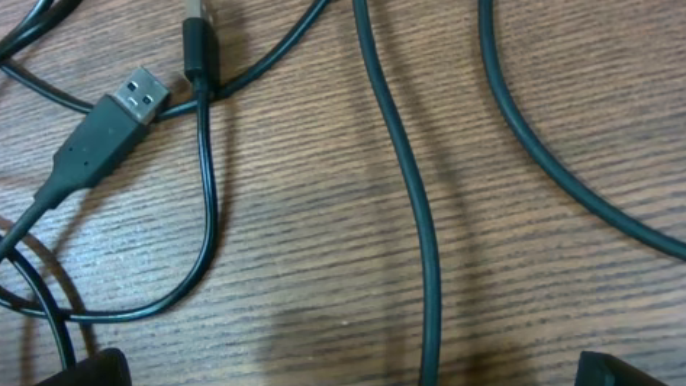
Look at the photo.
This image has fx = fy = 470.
Determine the distance from the spot at pixel (554, 203) to the USB plug @ (134, 93). Answer in centimetres. Reply in plain English.
Answer:
A string stretched from the spot at pixel (554, 203) to the USB plug @ (134, 93) would measure 12.0cm.
How far off is the smaller plug @ (193, 29) from whoever took this picture, in centimetres? Reply in plain English.
Answer:
As far as I can tell, the smaller plug @ (193, 29) is 13.4cm from the camera.
depth from camera for the USB plug @ (134, 93)
Answer in centimetres. Reply in plain English.
Answer:
The camera is separated from the USB plug @ (134, 93) by 13.8cm.
The spot at pixel (554, 203) and the spot at pixel (70, 45): which of them is farther from the lens? Reply in plain English.
Answer:
Of the spot at pixel (554, 203) and the spot at pixel (70, 45), the more distant from the viewpoint is the spot at pixel (70, 45).
The spot at pixel (338, 309) — depth, in centimetres? Reply in plain English.
Answer:
The distance between the lens and the spot at pixel (338, 309) is 12.4cm.
The spot at pixel (338, 309) from the smaller plug @ (193, 29), distance, in centimetres? Reply in plain English.
Answer:
In the real scene, the spot at pixel (338, 309) and the smaller plug @ (193, 29) are separated by 8.7cm, point to point.
Work out how far the spot at pixel (70, 45) is from the spot at pixel (132, 376). Answer in centimetres. Reply in plain English.
Answer:
The spot at pixel (70, 45) and the spot at pixel (132, 376) are 10.9cm apart.
I'd like the distance from the camera to the spot at pixel (322, 102). Answer in centimetres. Reply in plain English.
Answer:
The distance between the lens and the spot at pixel (322, 102) is 13.6cm.
